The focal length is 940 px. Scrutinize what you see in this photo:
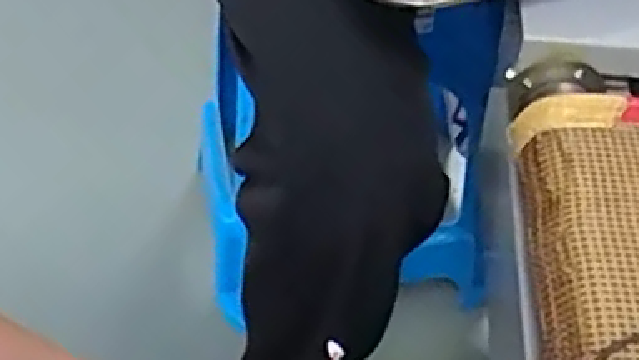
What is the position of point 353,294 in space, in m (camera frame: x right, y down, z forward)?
(0.024, 0.078, 0.649)

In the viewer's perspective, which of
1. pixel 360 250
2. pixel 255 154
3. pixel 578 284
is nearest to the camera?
pixel 578 284

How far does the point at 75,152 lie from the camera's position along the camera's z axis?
2.49m

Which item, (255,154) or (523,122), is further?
(255,154)

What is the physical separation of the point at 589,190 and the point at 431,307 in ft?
2.14

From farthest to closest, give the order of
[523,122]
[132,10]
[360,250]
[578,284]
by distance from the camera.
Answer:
[132,10], [360,250], [523,122], [578,284]

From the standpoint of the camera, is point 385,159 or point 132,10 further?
point 132,10

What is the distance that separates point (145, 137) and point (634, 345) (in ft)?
6.85

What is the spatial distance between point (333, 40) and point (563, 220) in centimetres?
21.5

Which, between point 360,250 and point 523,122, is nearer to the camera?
point 523,122

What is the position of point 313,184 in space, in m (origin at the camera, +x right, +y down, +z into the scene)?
(-0.003, 0.003, 0.651)

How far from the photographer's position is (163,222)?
8.131 ft

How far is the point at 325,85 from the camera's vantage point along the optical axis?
0.64 m

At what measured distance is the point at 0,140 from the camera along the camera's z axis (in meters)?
2.49

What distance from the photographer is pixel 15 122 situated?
2483mm

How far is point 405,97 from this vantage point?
641 millimetres

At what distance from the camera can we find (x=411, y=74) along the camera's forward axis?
2.167 ft

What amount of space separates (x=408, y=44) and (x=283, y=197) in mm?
144

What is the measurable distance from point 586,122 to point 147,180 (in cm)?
200.8

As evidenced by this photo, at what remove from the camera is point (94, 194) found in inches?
97.89

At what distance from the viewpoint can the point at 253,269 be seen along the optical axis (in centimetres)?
72.9

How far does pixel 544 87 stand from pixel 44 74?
6.711 ft

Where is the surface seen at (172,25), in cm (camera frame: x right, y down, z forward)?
(-35.4, -37.5, 232.2)
